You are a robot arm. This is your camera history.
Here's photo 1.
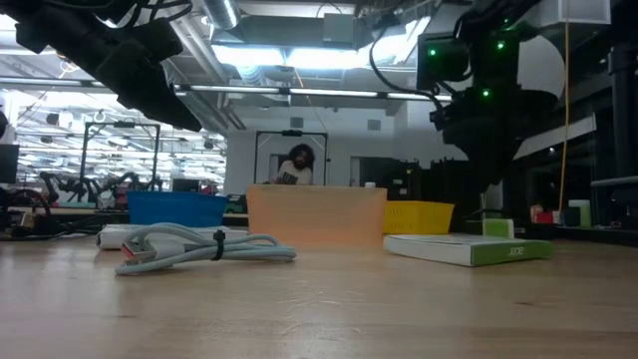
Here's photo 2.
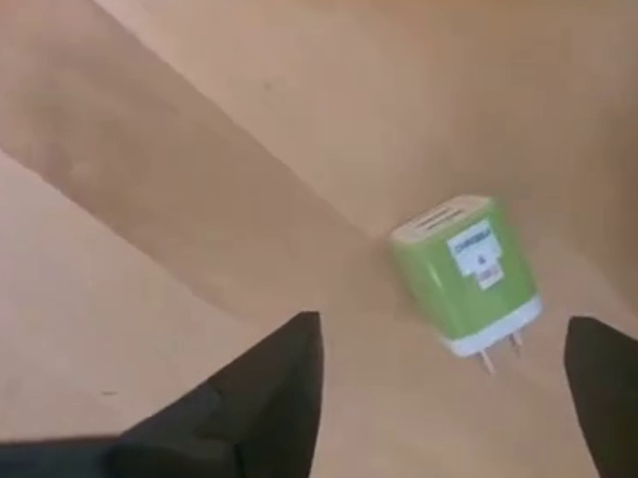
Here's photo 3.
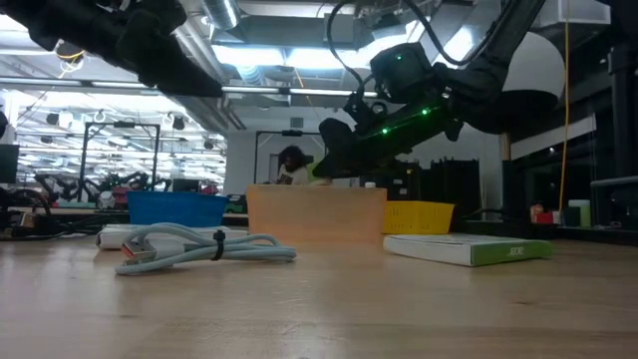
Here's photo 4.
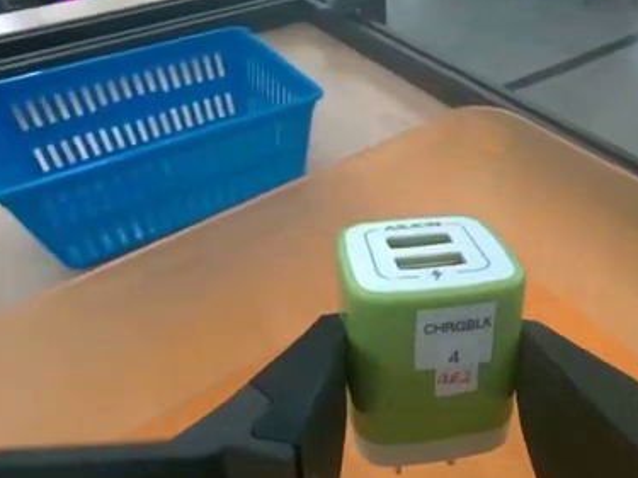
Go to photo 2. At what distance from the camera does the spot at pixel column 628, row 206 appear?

About 189 mm.

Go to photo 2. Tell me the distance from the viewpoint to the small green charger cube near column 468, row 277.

156 mm, roughly.

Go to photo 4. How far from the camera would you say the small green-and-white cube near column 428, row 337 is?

Around 91 mm.

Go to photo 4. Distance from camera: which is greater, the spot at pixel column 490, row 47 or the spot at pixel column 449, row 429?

The spot at pixel column 490, row 47 is more distant.

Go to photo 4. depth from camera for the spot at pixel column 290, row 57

454 mm or so.

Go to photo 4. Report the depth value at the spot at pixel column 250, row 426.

It's roughly 66 mm from the lens.

